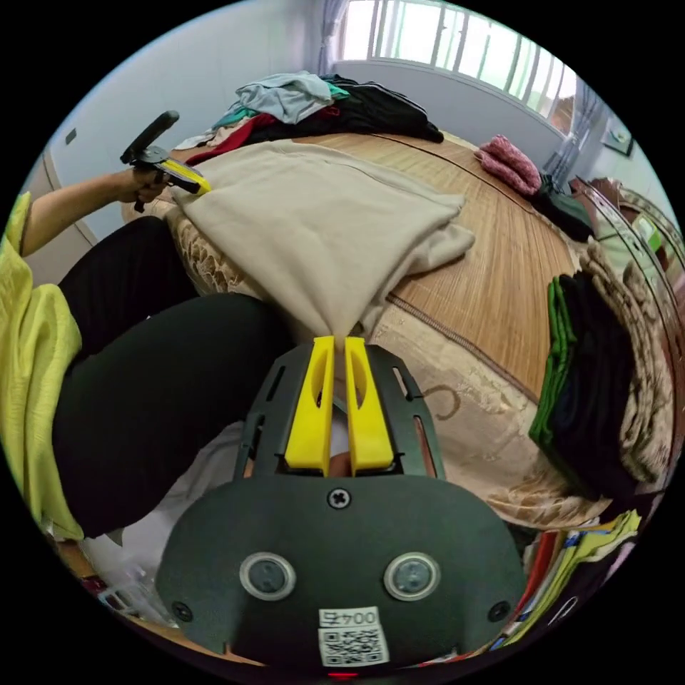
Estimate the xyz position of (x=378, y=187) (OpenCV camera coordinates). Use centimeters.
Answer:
(6.9, -28.2, 28.5)

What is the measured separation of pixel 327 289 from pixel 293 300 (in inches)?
1.59

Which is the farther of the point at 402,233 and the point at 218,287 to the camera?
the point at 218,287

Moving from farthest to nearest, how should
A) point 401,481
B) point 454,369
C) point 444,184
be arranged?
1. point 444,184
2. point 454,369
3. point 401,481

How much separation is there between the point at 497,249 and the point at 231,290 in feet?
1.65

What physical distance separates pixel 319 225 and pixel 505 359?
0.30 meters

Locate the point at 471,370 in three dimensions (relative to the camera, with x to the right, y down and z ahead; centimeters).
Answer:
(15.2, 2.8, 20.1)

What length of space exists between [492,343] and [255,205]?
1.295 feet

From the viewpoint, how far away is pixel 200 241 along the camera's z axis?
286 millimetres

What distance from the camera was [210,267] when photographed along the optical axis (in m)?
0.29

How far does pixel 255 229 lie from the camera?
234mm

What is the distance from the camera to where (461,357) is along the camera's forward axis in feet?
0.68

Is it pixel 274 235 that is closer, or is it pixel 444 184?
pixel 274 235

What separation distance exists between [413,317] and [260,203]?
288 millimetres

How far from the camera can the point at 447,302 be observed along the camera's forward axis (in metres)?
0.23

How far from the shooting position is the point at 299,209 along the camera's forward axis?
9.49 inches

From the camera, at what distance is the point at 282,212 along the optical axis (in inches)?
9.35

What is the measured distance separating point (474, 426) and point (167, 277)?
665 mm

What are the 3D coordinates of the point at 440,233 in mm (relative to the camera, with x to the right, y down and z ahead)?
(152, -170, 251)

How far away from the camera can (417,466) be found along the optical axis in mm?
57

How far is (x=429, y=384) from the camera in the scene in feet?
0.68

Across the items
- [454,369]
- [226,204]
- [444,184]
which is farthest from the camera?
[444,184]

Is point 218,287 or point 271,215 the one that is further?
point 218,287
